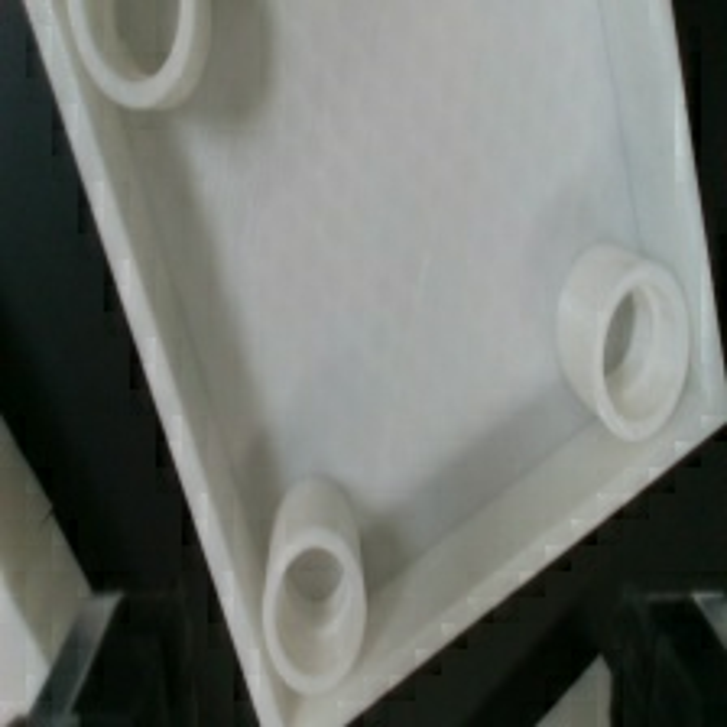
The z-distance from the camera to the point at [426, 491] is 7.5 in.
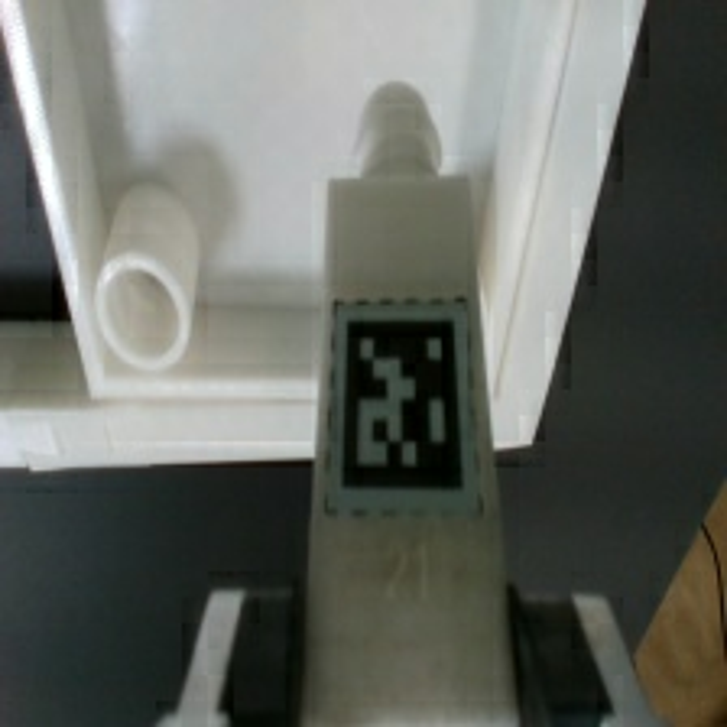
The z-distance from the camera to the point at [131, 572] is 11.9 in.
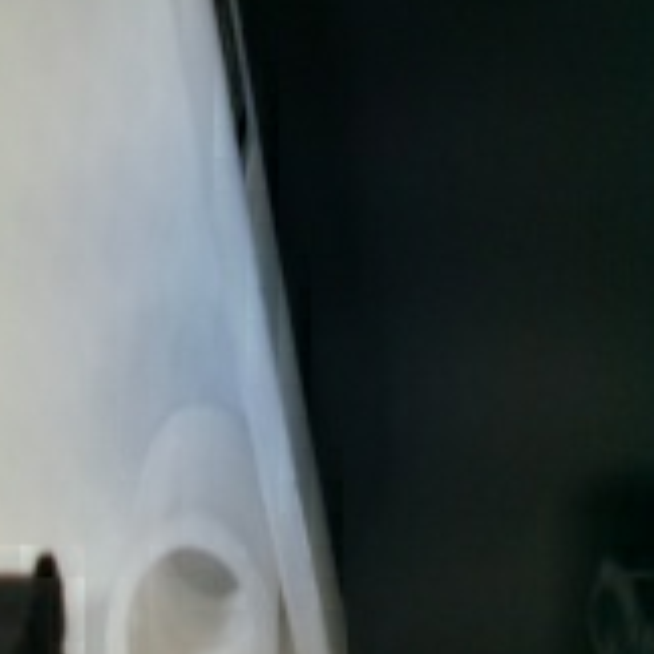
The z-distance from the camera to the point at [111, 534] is 5.8 in.
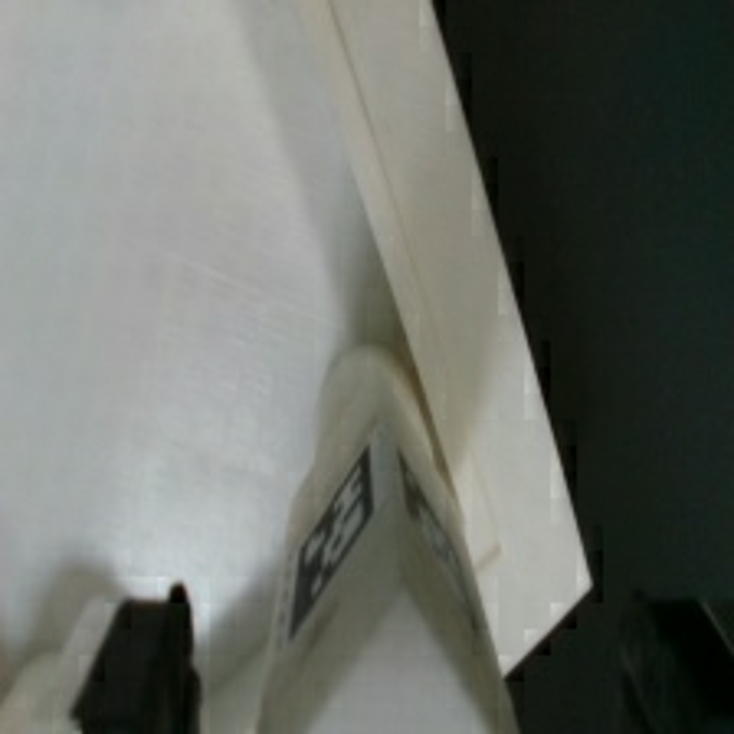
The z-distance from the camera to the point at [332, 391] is 6.1 in.
